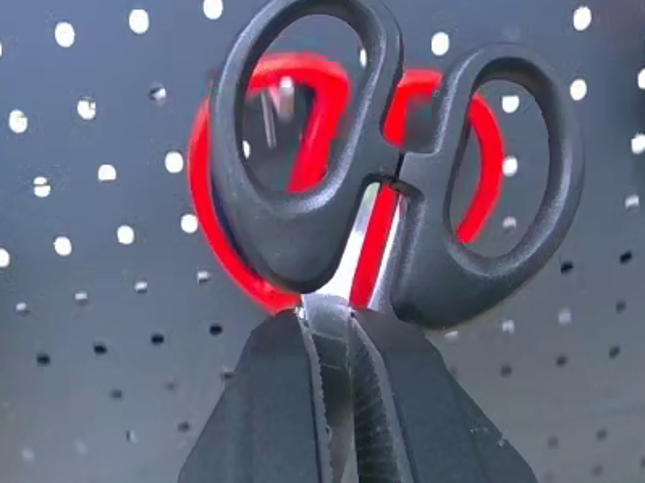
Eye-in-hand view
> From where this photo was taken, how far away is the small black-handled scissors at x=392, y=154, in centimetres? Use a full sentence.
The range from the camera to the small black-handled scissors at x=392, y=154 is 10.5 centimetres.
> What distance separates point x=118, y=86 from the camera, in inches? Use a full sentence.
From where the picture was taken, point x=118, y=86 is about 7.7 inches away.
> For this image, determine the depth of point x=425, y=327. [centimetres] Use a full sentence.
The camera sees point x=425, y=327 at a depth of 10.8 centimetres.
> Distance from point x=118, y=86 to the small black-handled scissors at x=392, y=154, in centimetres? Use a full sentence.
The real-world distance between the small black-handled scissors at x=392, y=154 and point x=118, y=86 is approximately 12.2 centimetres.
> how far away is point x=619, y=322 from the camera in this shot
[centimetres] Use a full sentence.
From the lens, point x=619, y=322 is about 26.1 centimetres away.
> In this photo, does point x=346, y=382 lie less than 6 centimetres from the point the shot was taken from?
no
